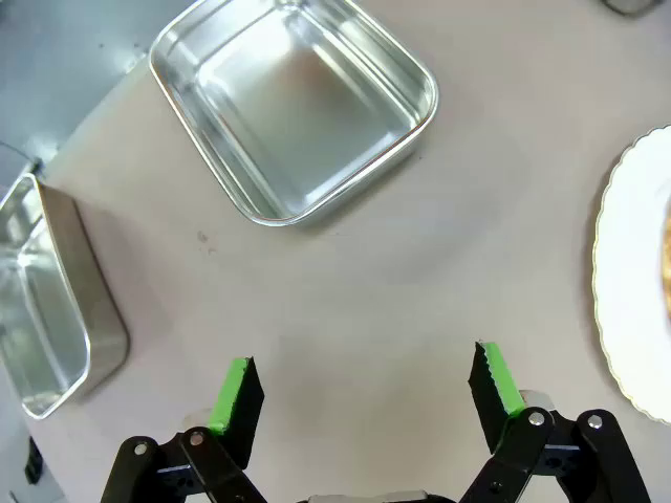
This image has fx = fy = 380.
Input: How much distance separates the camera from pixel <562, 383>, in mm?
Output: 208
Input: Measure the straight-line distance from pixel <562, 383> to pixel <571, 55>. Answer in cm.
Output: 24.2
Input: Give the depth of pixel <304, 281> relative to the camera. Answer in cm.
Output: 24.4
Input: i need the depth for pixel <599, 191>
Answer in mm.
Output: 214
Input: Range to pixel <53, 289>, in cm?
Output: 28.5
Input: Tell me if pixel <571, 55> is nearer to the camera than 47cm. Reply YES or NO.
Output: YES
